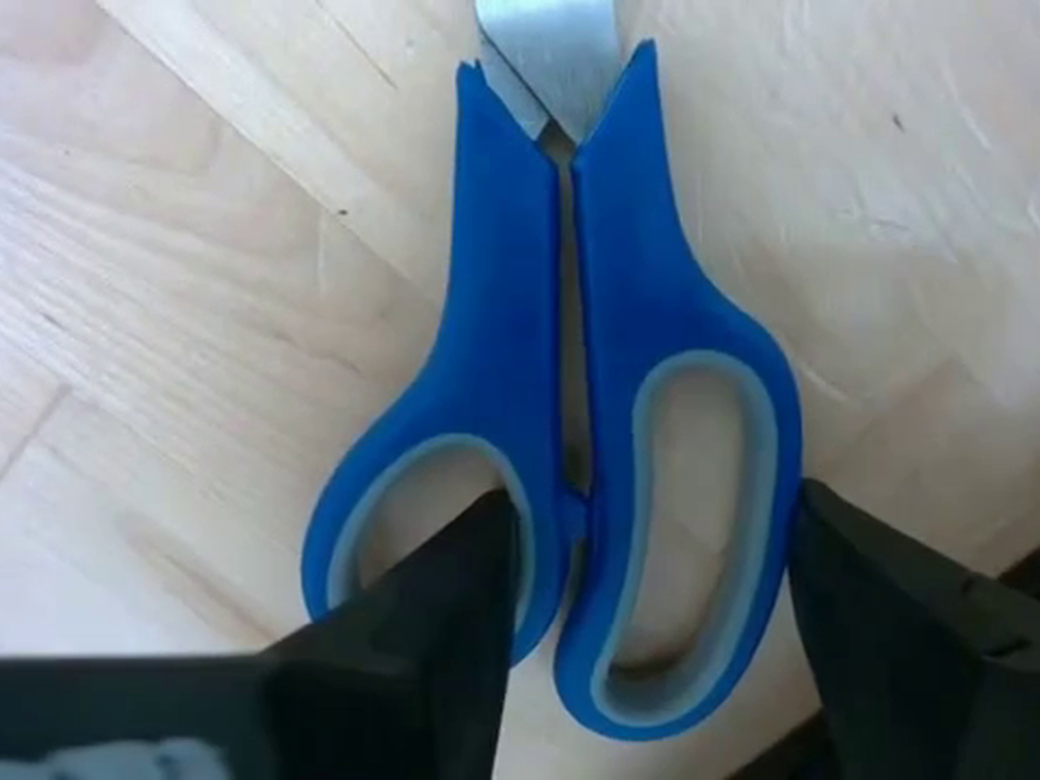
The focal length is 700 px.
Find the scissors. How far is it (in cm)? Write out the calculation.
Location: (666, 326)
Opposite edges: (443, 314), (800, 429)
Size in the image = √((800 - 443)² + (429 - 314)²) = 375 px
Real size ≈ 4.9 cm
Depth = focal length · real size / size in the image = 700 · 4.9 / 375 = 9.1 cm
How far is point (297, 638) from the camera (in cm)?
6.2
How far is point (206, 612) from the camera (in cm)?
9.5
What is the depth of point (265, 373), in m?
0.086
